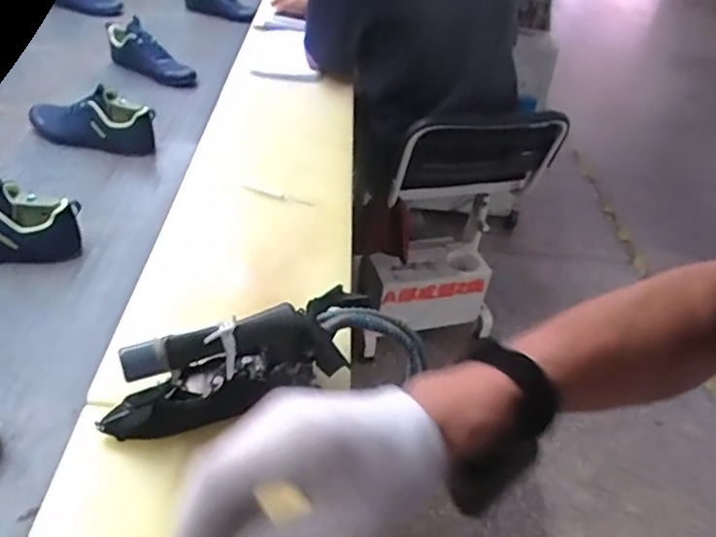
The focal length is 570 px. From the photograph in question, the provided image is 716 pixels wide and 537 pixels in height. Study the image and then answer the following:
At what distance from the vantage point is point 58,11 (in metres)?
1.864

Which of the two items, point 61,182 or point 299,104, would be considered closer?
point 61,182

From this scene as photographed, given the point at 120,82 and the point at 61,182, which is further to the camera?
the point at 120,82

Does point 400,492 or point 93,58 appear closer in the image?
point 400,492

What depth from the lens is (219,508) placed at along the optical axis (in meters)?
0.254

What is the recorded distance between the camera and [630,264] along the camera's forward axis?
220.8 cm

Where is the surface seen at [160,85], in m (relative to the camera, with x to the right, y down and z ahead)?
(-0.471, -0.437, 1.374)

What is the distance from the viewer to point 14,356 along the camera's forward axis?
0.695 meters

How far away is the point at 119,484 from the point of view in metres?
0.515

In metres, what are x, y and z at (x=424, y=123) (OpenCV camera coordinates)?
(0.137, -0.300, 1.190)

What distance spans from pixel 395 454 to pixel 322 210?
0.645 meters

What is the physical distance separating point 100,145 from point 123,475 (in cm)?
72.0

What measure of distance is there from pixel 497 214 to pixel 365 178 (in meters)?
0.960

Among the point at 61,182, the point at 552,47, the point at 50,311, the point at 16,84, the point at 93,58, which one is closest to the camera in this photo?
the point at 50,311

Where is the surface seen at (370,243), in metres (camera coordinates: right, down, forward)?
(0.031, -0.062, 1.399)

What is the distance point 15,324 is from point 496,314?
1.320m

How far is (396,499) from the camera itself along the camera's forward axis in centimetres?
27.5

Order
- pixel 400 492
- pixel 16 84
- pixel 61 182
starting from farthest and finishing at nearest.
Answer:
pixel 16 84, pixel 61 182, pixel 400 492

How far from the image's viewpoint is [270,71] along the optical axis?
1372mm

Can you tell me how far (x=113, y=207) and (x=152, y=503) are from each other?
564 mm

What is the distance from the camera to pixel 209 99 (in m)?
1.217

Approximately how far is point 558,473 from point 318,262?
940 millimetres

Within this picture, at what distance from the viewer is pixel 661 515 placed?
138.7 centimetres
